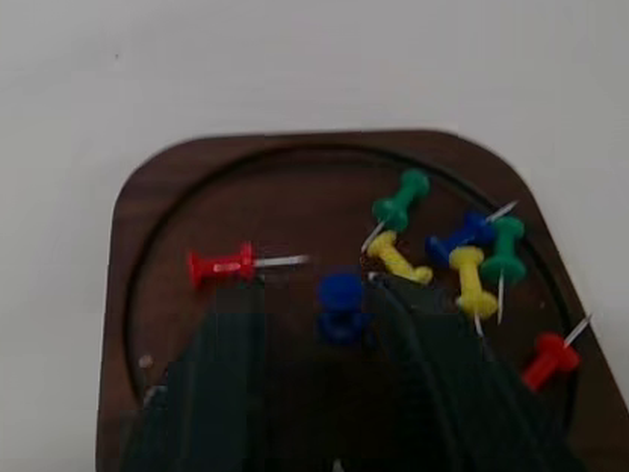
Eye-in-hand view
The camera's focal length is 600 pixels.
Operator: What depth does the camera see the dark blue pushpin near (342, 306) at?
Robot: 4.5 in
Operator: How far does the dark brown tray near (130, 233) lie from the point of view of this shot?
Robot: 5.0 in
Operator: Check which of point (552, 259) and point (241, 348) is farther from the camera.
Robot: point (552, 259)
Operator: Let me know the depth of point (416, 223).
Robot: 5.8 in
Operator: In this picture, how far from the camera is point (136, 171)?
Robot: 5.4 in
